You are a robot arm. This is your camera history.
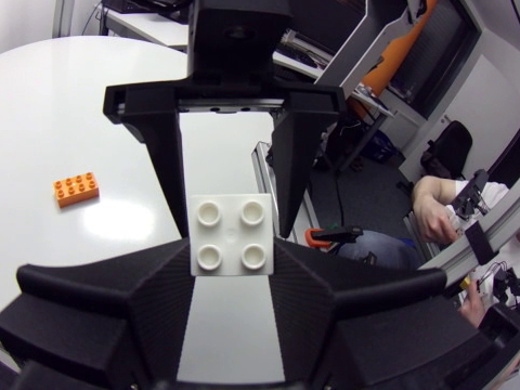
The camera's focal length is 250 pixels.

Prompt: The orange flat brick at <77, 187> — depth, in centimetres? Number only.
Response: 26.1

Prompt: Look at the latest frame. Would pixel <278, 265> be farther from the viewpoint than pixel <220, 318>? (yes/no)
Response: no

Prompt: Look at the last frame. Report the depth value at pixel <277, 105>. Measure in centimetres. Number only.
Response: 15.3

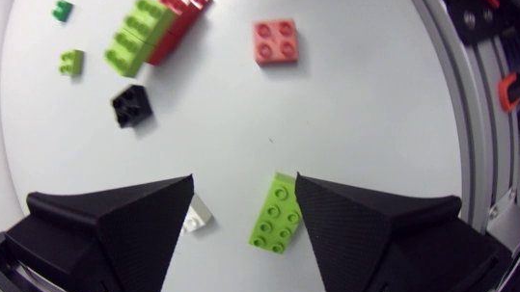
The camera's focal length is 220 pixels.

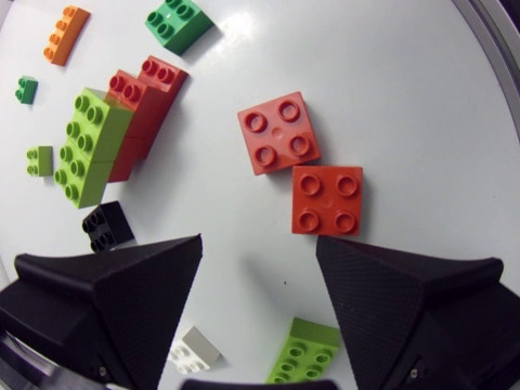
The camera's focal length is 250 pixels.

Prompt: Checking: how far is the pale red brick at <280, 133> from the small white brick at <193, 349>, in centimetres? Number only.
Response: 15.3

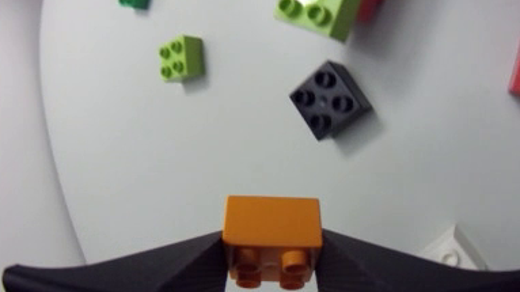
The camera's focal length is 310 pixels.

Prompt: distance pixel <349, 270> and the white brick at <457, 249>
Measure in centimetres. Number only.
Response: 9.5

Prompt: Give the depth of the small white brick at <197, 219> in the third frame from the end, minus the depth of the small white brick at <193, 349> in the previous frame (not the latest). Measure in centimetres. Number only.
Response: 2.8

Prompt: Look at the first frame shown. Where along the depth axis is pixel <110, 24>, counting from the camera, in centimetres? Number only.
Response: 88.7

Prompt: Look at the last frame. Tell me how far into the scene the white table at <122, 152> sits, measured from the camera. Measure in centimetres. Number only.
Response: 33.6

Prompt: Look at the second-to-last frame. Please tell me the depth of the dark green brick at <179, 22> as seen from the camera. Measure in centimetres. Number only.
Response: 11.0

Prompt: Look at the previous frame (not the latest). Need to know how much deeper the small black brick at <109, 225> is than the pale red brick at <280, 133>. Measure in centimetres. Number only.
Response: 3.9

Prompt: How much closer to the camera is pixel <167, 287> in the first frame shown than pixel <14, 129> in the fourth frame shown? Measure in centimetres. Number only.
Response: 48.0

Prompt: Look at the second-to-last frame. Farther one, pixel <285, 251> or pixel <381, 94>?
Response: pixel <285, 251>

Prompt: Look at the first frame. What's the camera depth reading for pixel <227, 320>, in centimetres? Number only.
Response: 27.3

